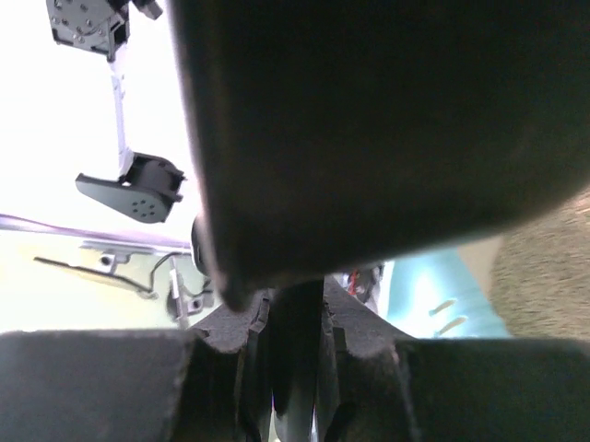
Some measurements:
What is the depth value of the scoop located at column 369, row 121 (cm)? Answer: 5.6 centimetres
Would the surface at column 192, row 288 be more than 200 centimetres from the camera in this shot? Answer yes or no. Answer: no
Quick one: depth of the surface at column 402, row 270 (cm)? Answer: 23.9 centimetres
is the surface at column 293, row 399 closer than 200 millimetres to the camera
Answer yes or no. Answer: yes
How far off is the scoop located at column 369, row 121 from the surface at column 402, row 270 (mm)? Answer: 198 millimetres
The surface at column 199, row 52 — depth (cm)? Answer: 4.8 centimetres
